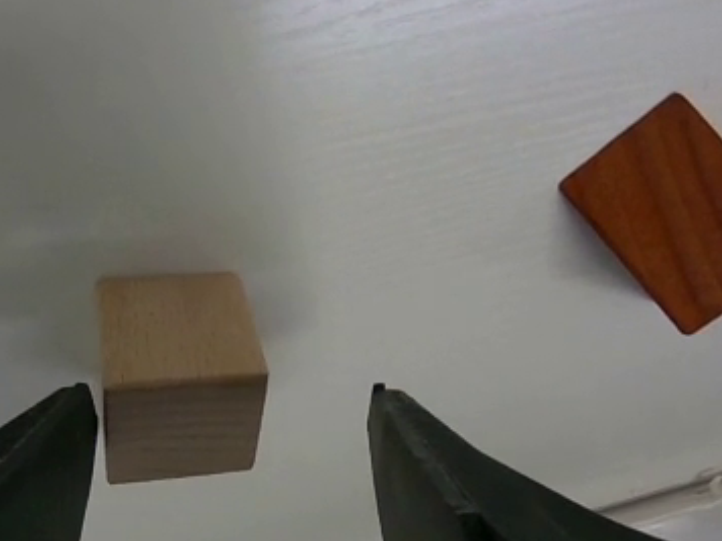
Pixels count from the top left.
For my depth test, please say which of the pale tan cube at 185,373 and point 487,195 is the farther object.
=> point 487,195
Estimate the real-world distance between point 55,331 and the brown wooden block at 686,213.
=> 13.2 centimeters
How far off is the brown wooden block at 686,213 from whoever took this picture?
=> 17.1 centimeters
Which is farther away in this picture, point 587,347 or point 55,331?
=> point 587,347
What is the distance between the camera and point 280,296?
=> 17.2 centimeters
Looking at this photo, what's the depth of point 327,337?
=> 18.4 centimeters
